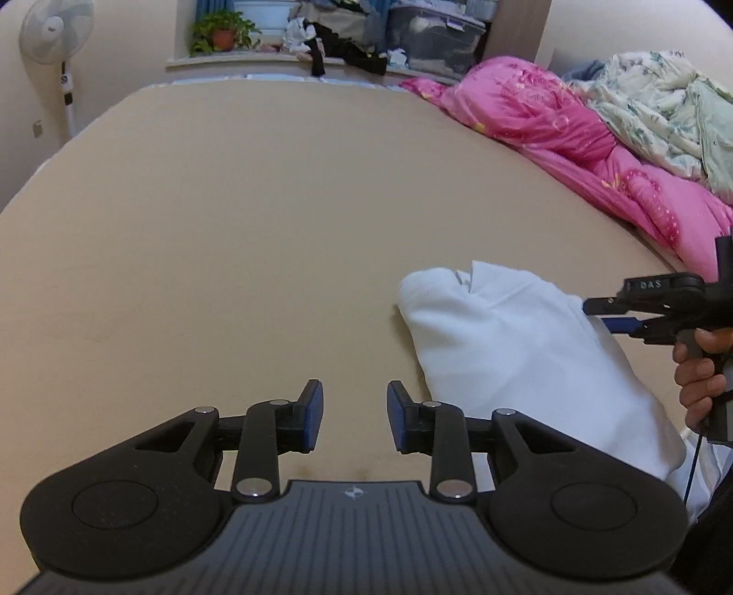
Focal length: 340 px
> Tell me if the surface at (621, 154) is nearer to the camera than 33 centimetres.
no
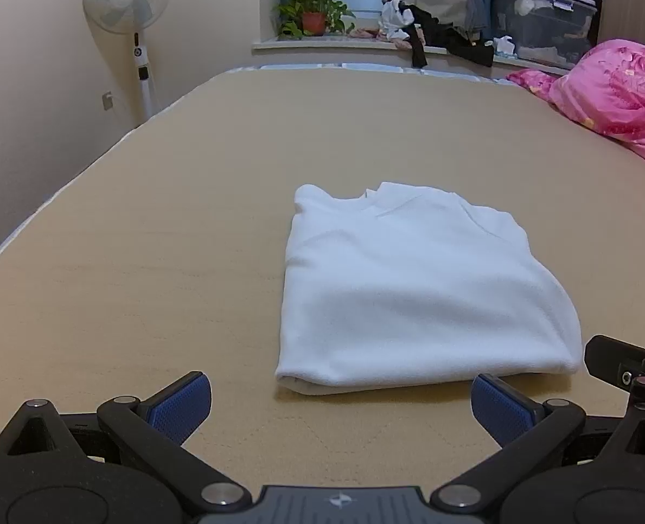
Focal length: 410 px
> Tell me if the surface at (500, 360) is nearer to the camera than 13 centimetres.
no
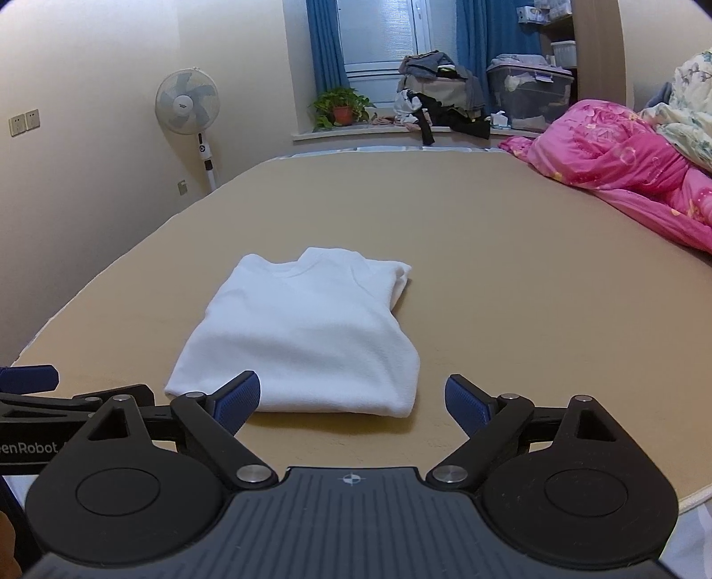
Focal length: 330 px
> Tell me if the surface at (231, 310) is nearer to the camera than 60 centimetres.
yes
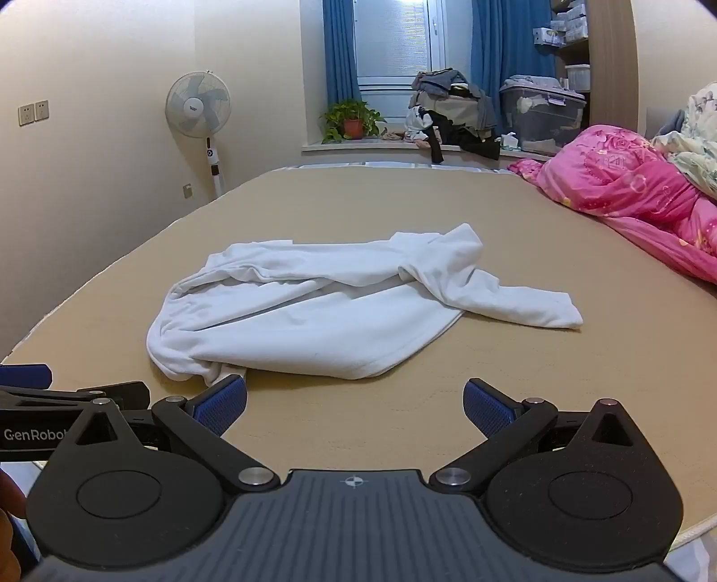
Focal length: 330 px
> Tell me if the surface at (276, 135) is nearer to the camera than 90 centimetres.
no
